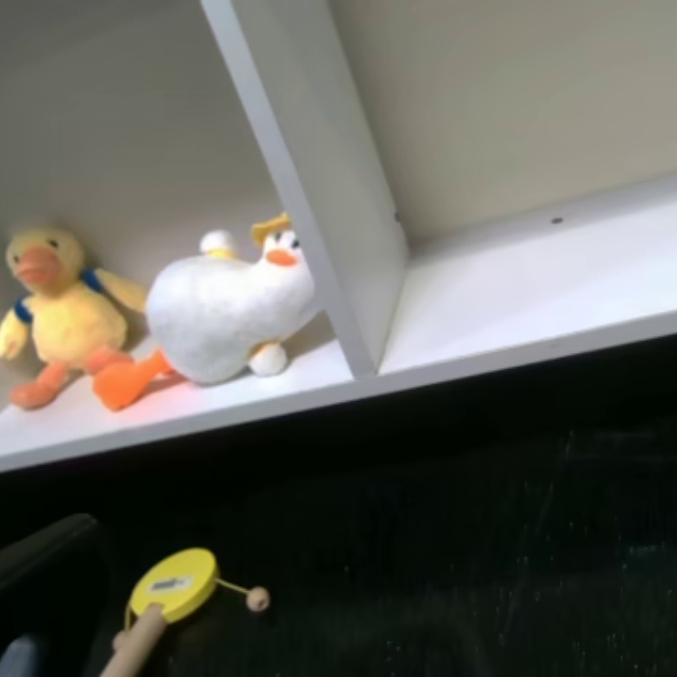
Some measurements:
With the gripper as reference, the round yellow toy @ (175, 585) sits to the left.
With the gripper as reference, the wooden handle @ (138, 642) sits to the left.
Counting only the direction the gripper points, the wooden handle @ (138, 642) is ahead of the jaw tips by 12.8 centimeters.
